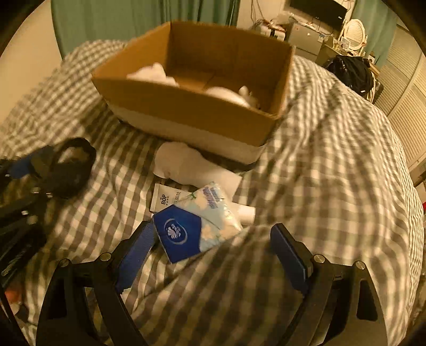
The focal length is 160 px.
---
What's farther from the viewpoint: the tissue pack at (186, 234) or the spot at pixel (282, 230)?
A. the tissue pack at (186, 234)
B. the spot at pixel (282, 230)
A

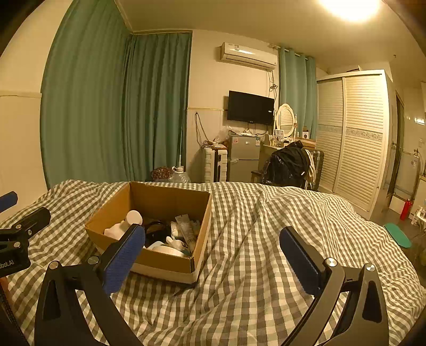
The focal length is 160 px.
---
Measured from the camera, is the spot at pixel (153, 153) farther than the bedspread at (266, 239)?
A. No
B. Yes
B

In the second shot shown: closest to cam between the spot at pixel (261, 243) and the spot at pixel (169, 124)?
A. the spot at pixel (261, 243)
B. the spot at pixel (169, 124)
A

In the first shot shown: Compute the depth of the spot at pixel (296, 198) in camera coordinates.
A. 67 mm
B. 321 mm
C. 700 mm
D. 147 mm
D

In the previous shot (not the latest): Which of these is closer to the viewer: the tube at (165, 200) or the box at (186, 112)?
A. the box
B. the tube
A

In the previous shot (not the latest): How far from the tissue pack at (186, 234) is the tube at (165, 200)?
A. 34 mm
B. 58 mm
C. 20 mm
B

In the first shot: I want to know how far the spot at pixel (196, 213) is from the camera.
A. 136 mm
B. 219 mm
A

